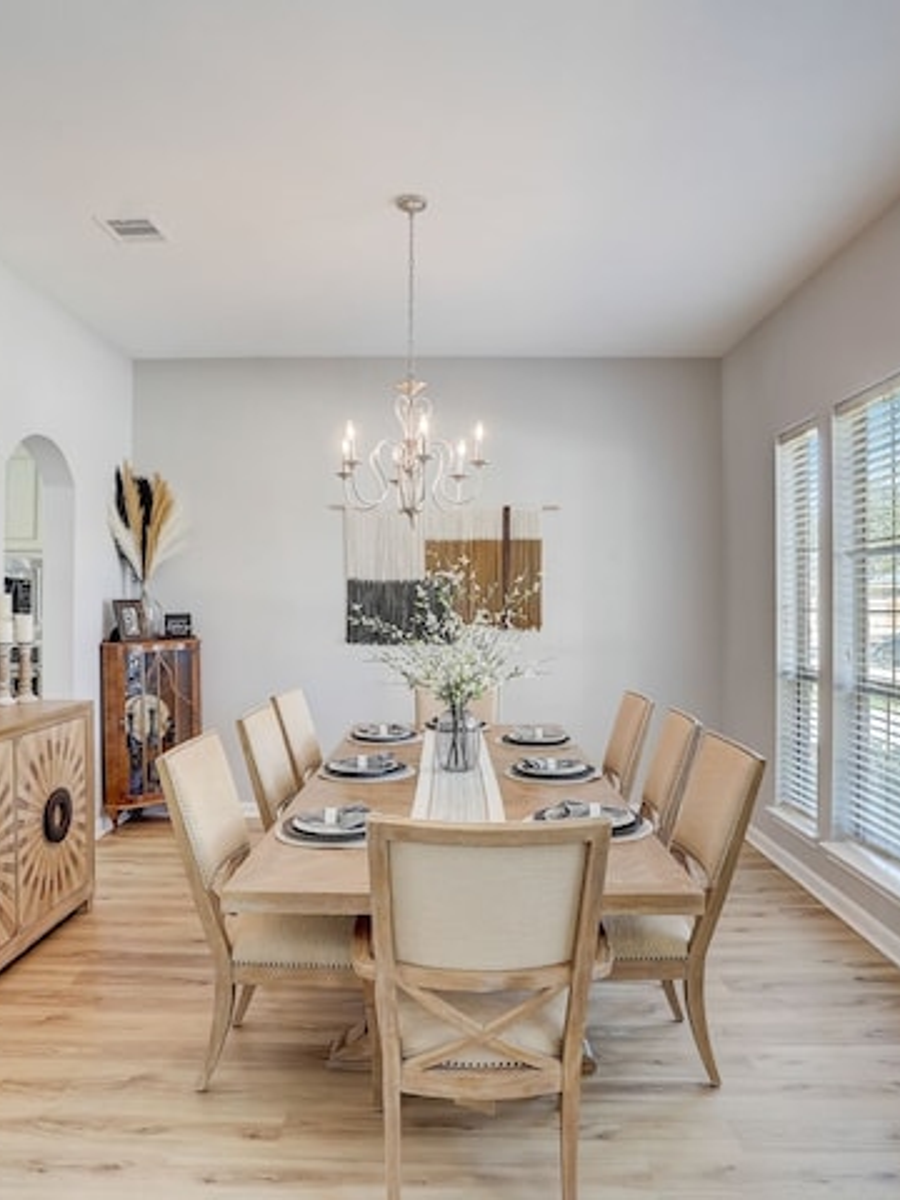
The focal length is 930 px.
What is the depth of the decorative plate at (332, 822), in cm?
245.7
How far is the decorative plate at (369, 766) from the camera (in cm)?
323.5
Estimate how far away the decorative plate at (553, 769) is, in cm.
318.4
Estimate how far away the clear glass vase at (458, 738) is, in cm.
328.5
